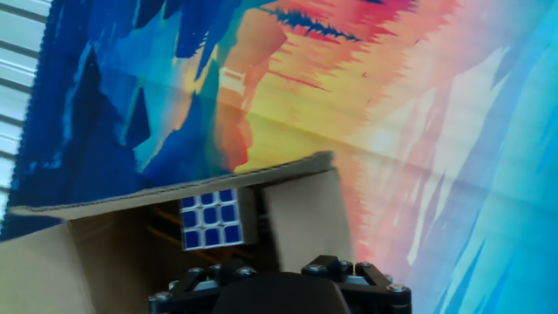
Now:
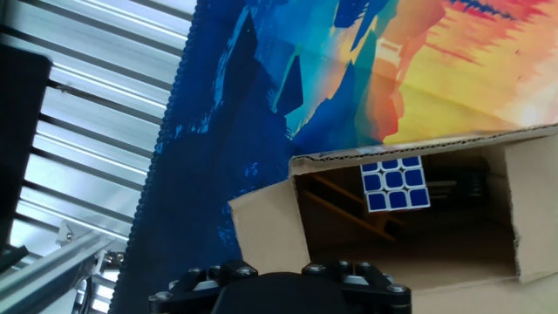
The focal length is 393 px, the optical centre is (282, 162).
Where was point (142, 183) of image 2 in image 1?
[2, 220]
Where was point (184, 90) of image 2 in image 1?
[35, 126]
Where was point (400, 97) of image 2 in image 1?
[248, 126]
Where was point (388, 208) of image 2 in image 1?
[203, 245]
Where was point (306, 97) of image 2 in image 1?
[154, 128]
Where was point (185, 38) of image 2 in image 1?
[33, 75]
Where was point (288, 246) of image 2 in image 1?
[57, 295]
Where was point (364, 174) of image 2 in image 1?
[184, 210]
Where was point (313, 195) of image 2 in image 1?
[154, 230]
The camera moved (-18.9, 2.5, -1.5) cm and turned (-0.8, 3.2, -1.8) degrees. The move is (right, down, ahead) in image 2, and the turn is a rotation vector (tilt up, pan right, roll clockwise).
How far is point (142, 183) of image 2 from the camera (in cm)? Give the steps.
Match in image 1: (2, 220)
Lens distortion: small
Corrected for the turn = (2, 220) rotated by (0.8, -3.2, 1.8) degrees = (-34, 207)
Disparity in x = -34 - 142 = -176 px
Pixels from centre = -34 - 282 = -316 px
Depth = (focal length * move right - pixels from centre * move ahead) / disparity = (393 * (-18.9) - (-316) * (-1.5)) / (-176) = (-7427.7 - 474) / (-176) = -7901.7 / (-176) = 44.9 cm
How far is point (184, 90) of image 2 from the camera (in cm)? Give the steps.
Match in image 1: (35, 126)
Lens distortion: small
Corrected for the turn = (35, 126) rotated by (0.8, -3.2, 1.8) degrees = (4, 111)
Disparity in x = 4 - 184 = -180 px
Pixels from centre = 4 - 282 = -278 px
Depth = (focal length * move right - pixels from centre * move ahead) / disparity = (393 * (-18.9) - (-278) * (-1.5)) / (-180) = (-7427.7 - 417) / (-180) = -7844.7 / (-180) = 43.6 cm
